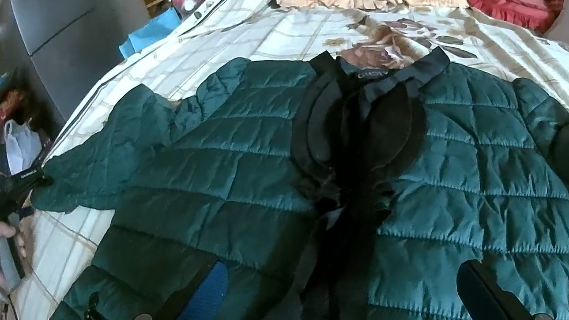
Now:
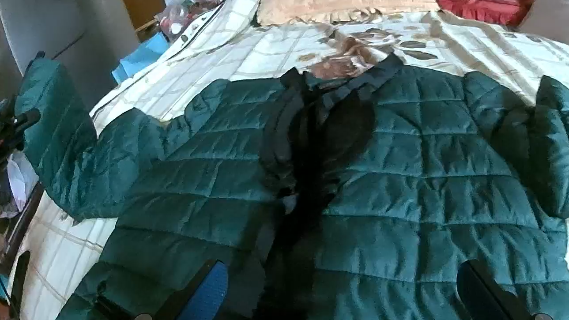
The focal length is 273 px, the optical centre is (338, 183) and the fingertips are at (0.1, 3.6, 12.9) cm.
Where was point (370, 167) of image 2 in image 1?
[426, 178]
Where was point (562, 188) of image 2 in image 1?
out of view
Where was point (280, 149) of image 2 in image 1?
[316, 146]
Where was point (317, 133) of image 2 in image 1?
[360, 130]
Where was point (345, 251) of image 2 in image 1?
[406, 285]
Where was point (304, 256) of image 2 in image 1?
[354, 289]
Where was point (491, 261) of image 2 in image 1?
[554, 296]
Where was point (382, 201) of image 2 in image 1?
[444, 223]
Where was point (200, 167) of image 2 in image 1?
[215, 160]
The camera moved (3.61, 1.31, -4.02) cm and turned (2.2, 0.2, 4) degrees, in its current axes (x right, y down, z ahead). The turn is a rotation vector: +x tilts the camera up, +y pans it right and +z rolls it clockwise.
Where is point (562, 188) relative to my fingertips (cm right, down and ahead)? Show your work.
Match in image 1: out of view, so can't triangulate
Depth ≈ 16.1 cm
Right of the camera ≈ 17.7 cm
Down from the camera ≈ 0.4 cm
Offset = (right, down, depth) - fingertips = (17.7, 0.4, 16.1) - (0.1, 3.6, 12.9) = (17.6, -3.2, 3.2) cm
Between the fingers? no
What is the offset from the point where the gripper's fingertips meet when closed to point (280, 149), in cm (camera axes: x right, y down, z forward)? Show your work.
Match in image 1: (316, 146)
Lens distortion: small
Without the rotation = (316, 146) rotated by (-2.2, -0.2, -4) degrees = (313, 158)
Parallax in x = 313 - 280 = 33 px
Pixels from centre = 313 - 338 = -25 px
Depth = (focal length · move right - pixels from centre · move ahead) / parallax = (273 · 3.61 - (-25) · (-4.02)) / 33 = (985.53 - 100.5) / 33 = 885.03 / 33 = 26.8 cm
Right of the camera = (x - centre x) · depth / focal length = (280 - 338) · 26.8 / 273 = -5.7 cm
Down from the camera = (y - centre y) · depth / focal length = (149 - 183) · 26.8 / 273 = -3.3 cm
Offset = (right, down, depth) - fingertips = (-5.7, -3.3, 26.8) - (0.1, 3.6, 12.9) = (-5.8, -6.9, 13.9) cm
Between the fingers? no
